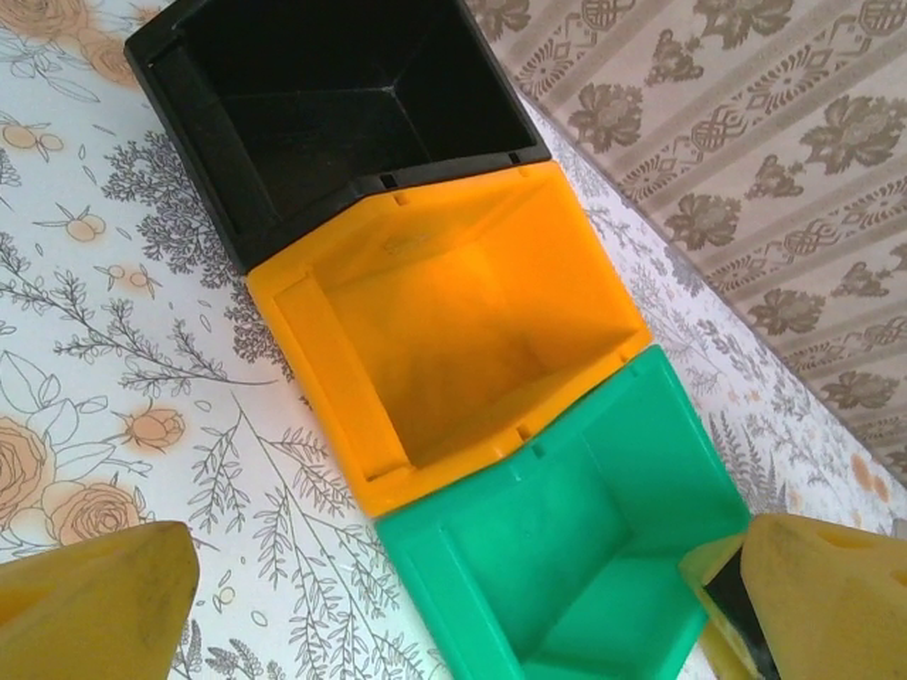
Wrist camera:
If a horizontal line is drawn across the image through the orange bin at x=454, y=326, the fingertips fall below it.
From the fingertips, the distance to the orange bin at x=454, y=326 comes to 24.7 cm.
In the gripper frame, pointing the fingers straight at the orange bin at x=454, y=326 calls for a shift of 0.5 cm to the left and 6.7 cm down.
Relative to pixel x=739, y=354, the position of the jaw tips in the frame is lower.
